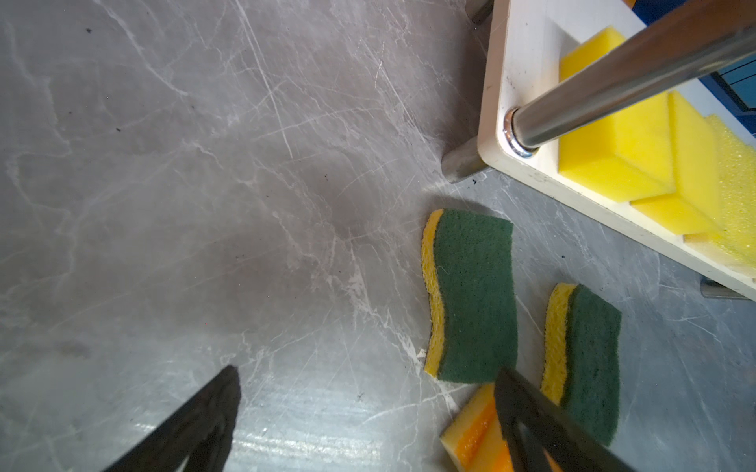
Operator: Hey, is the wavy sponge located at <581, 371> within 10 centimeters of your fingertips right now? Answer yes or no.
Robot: No.
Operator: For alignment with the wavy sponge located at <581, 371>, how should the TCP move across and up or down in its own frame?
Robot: 18.0 centimeters right, 11.0 centimeters down.
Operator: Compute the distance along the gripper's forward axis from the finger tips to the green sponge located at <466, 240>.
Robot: 10.7 centimeters.
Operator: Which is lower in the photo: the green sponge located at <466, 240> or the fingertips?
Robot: The fingertips.
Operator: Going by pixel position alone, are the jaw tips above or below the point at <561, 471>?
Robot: Above.
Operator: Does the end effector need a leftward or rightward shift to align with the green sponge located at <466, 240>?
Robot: Right.
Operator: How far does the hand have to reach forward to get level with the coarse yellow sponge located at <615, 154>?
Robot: 8.8 centimeters.
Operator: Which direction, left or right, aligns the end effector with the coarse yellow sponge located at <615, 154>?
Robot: Right.
